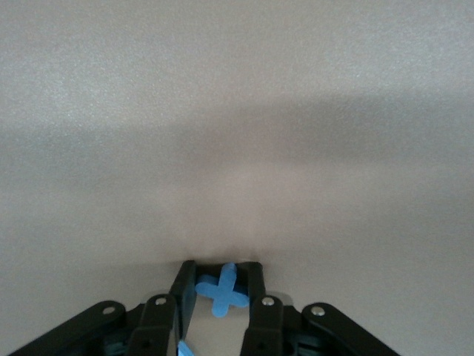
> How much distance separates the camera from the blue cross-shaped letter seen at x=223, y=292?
14.9 centimeters.
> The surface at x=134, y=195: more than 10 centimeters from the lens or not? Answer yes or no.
Yes
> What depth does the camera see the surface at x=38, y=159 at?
Close to 14.3 centimeters.
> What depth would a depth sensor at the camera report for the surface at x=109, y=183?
Its depth is about 14.5 centimeters.
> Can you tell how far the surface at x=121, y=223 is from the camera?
Approximately 15.1 centimeters.
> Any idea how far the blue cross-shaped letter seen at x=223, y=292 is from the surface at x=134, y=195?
roughly 6.7 centimeters
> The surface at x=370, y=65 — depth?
Roughly 12.9 centimeters.
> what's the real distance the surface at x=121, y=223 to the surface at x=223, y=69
Around 9.4 centimeters.
